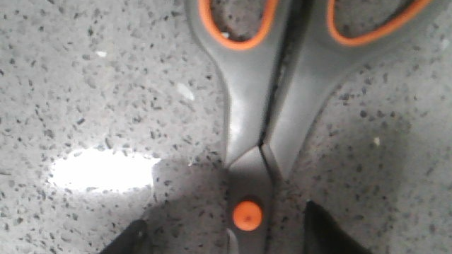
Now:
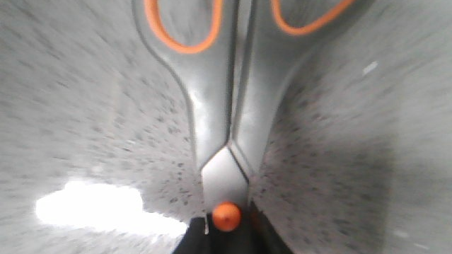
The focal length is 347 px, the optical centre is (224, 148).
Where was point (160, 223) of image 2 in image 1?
out of view
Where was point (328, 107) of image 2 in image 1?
[395, 99]
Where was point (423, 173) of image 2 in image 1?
out of view
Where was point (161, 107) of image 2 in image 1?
[139, 99]
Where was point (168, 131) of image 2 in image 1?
[151, 136]
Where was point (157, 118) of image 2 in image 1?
[133, 116]
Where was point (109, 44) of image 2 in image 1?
[56, 1]
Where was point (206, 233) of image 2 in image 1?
on the gripper
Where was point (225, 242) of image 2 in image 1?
moved
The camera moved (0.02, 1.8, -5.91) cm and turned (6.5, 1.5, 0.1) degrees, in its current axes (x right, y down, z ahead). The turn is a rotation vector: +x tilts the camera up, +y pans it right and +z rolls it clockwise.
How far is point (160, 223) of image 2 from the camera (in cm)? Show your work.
Same point in image 1: out of view, so can't triangulate
Estimated depth ~ 18.2 cm
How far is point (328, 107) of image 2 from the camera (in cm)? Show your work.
Same point in image 1: (395, 99)
Lens distortion: small
With the camera's turn undone = (395, 99) rotated by (-6.5, -1.5, -0.1) degrees = (382, 139)
Parallax in x = 382 - 328 = 54 px
Pixels from centre = 382 - 224 = 158 px
Depth = (focal length * move right - pixels from centre * move ahead) / parallax = (347 * 0.02 - 158 * (-5.91)) / 54 = (6.94 - (-933.78)) / 54 = 940.72 / 54 = 17.4 cm
